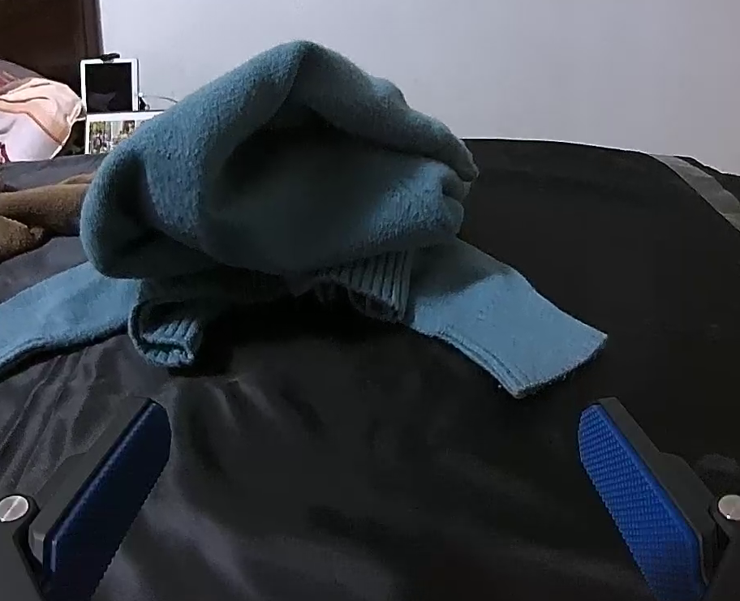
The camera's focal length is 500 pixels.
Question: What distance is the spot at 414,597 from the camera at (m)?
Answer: About 0.153 m.

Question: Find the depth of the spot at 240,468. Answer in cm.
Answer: About 19.9 cm.

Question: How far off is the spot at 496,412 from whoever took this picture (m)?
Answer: About 0.226 m.

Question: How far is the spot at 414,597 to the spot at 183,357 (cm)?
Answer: About 15.7 cm.

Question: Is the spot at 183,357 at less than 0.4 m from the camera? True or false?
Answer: True.

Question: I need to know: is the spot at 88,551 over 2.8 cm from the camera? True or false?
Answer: True.

